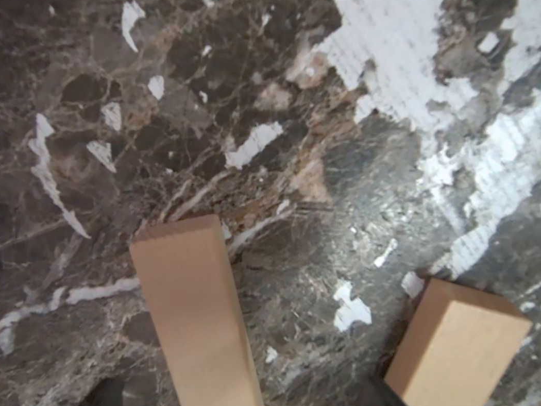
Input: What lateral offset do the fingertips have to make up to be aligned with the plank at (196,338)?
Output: It comes to 1.6 cm left.
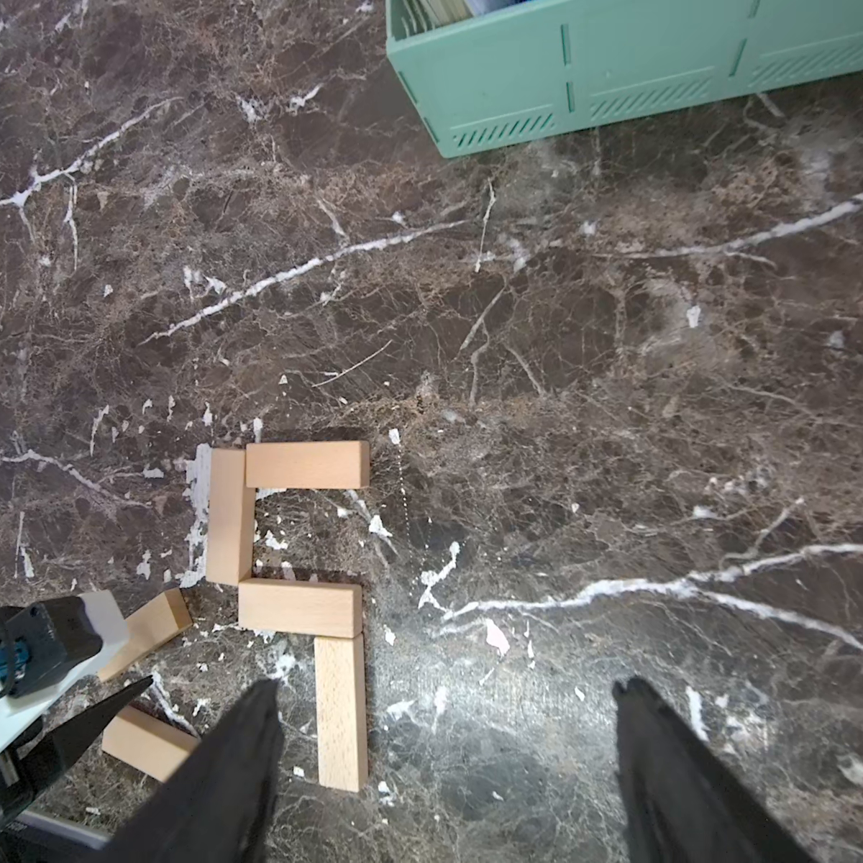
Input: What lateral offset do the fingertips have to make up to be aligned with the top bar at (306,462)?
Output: It comes to 9.7 cm left.
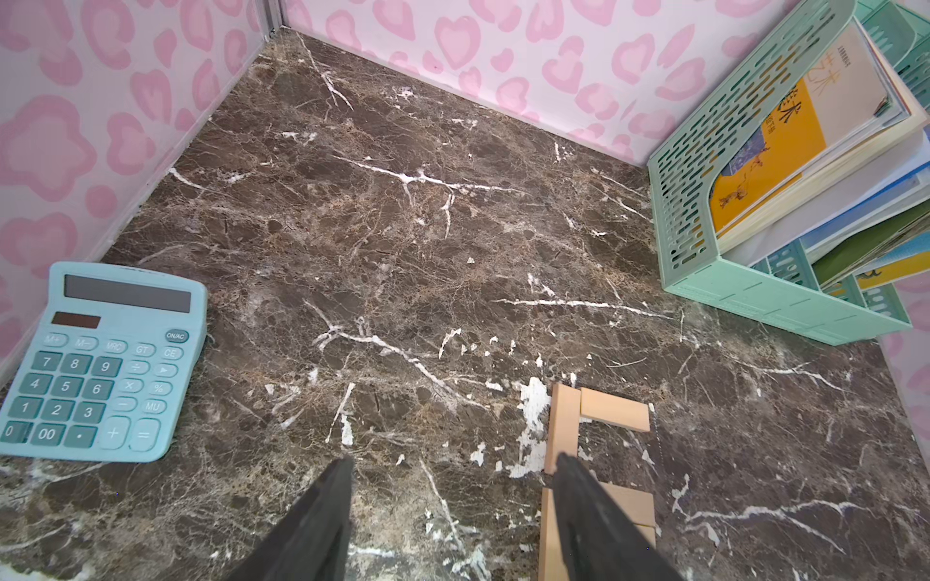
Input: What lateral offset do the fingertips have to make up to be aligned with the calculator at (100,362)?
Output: It comes to 28.9 cm left.
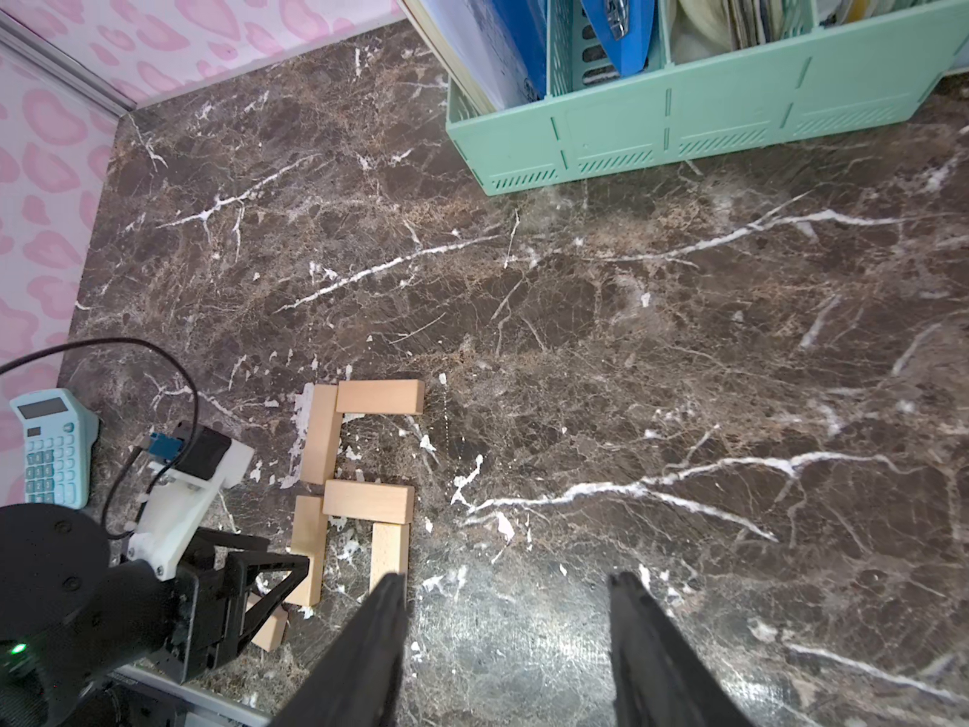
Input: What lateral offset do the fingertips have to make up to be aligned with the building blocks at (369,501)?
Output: It comes to 12.5 cm left.
